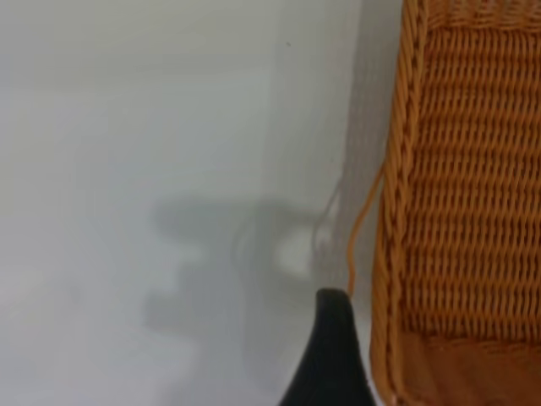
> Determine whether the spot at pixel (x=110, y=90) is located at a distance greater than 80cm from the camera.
no
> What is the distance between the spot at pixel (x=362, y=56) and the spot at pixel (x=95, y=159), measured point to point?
about 21.7cm
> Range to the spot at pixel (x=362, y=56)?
about 40.2cm
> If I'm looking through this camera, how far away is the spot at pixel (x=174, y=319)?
about 37.6cm
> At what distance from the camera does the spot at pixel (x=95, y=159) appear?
about 38.7cm
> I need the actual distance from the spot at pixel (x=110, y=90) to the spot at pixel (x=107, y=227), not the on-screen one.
about 10.5cm
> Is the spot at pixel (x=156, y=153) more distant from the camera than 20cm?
yes
